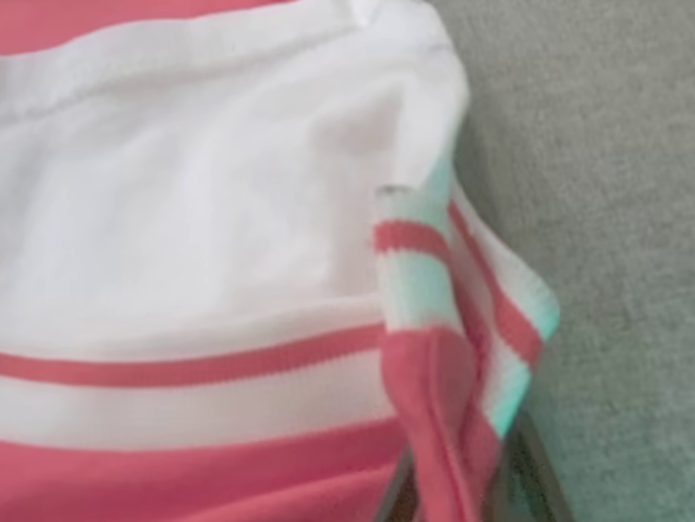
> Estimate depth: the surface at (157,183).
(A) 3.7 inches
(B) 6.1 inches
(B) 6.1 inches
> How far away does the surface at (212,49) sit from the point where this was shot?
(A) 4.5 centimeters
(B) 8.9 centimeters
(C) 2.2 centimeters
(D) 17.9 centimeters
(D) 17.9 centimeters
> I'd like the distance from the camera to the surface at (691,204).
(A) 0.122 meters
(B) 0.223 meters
(A) 0.122 meters
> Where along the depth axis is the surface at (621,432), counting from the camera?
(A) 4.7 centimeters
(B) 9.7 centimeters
(B) 9.7 centimeters
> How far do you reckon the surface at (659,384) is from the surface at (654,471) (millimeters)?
14 millimeters
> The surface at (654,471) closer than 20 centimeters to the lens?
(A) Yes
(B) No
(A) Yes
